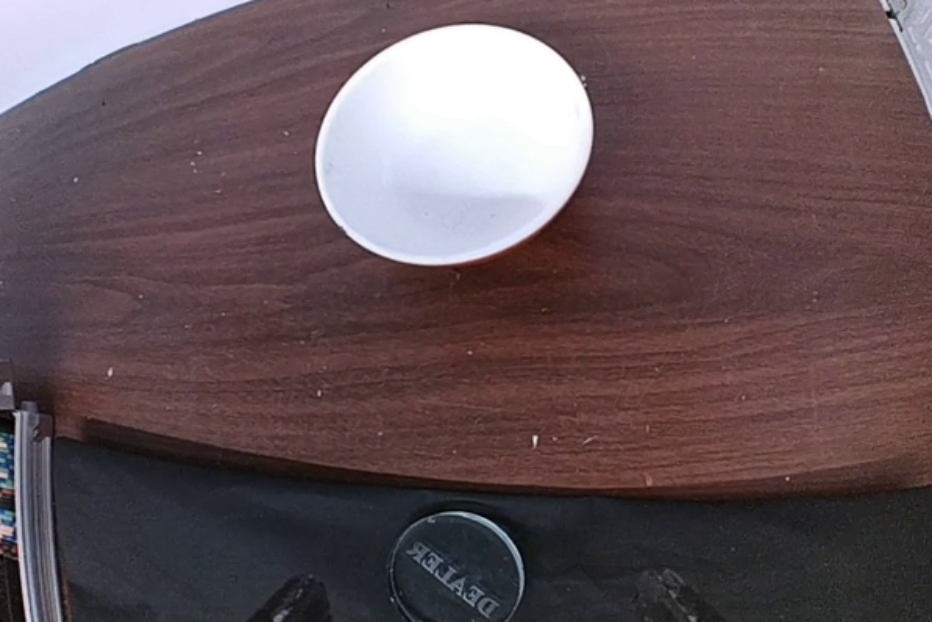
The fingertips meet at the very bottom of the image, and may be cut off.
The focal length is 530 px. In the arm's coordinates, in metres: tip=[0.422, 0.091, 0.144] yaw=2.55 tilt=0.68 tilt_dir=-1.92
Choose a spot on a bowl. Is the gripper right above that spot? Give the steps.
Bowl: pixel (453, 144)
Spot straight below the gripper: (538, 522)
Gap right in the image ≈ -0.030 m
Gap up in the image ≈ 0.172 m
Image right, in the arm's axes = (cos(yaw), sin(yaw)) = (cos(2.55), sin(2.55)) = (-0.830, 0.558)
Image up, in the arm's axes = (-sin(yaw), cos(yaw)) = (-0.558, -0.830)
Move = gap right × image right + gap up × image up = -0.030 × (-0.830, 0.558) + 0.172 × (-0.558, -0.830) = (-0.071, -0.159) m
New position = tip + move = (0.422, 0.091) + (-0.071, -0.159) = (0.351, -0.068) m
Length of the move = √((-0.071)² + (-0.159)²) = 0.174 m
Lined up (within 0.02 m)? 0.174 ≥ 0.02, so no
